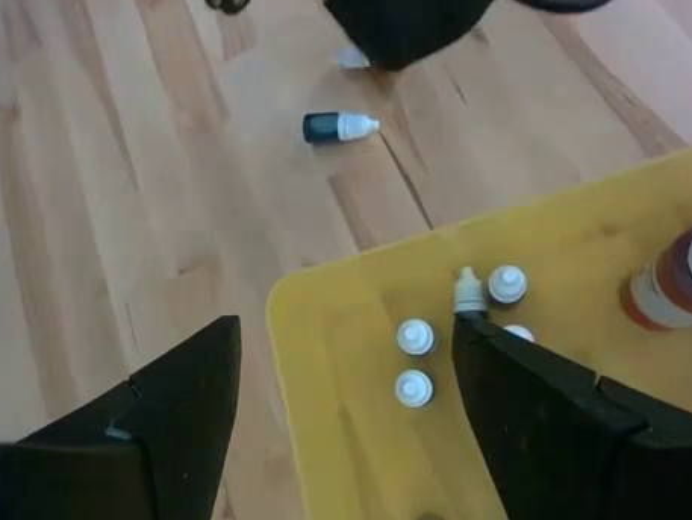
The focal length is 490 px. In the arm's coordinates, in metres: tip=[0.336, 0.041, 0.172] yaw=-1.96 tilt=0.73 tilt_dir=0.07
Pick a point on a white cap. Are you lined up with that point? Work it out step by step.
White cap: pixel (412, 387)
Going straight down, the gripper lands at: (450, 375)
Gap right in the picture ≈ -0.013 m
Gap up in the picture ≈ -0.007 m
Picture right, in the arm's axes = (cos(yaw), sin(yaw)) = (cos(-1.96), sin(-1.96)) = (-0.379, -0.925)
Picture up, in the arm's axes = (-sin(yaw), cos(yaw)) = (0.925, -0.379)
Move = gap right × picture right + gap up × picture up = -0.013 × (-0.379, -0.925) + (-0.007) × (0.925, -0.379) = (-0.002, 0.015) m
Goal = tip + move = (0.336, 0.041) + (-0.002, 0.015) = (0.334, 0.056) m
Length of the move = √((-0.002)² + 0.015²) = 0.015 m
Lined up (within 0.02 m)? 0.015 < 0.02, so yes
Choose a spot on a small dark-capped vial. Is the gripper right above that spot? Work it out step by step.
Small dark-capped vial: pixel (329, 126)
Going straight down, the gripper lands at: (450, 375)
Gap right in the picture ≈ -0.061 m
Gap up in the picture ≈ 0.154 m
Picture right, in the arm's axes = (cos(yaw), sin(yaw)) = (cos(-1.96), sin(-1.96)) = (-0.379, -0.925)
Picture up, in the arm's axes = (-sin(yaw), cos(yaw)) = (0.925, -0.379)
Move = gap right × picture right + gap up × picture up = -0.061 × (-0.379, -0.925) + 0.154 × (0.925, -0.379) = (0.166, -0.002) m
Goal = tip + move = (0.336, 0.041) + (0.166, -0.002) = (0.502, 0.039) m
Length of the move = √(0.166² + (-0.002)²) = 0.166 m
Lined up (within 0.02 m)? 0.166 ≥ 0.02, so no
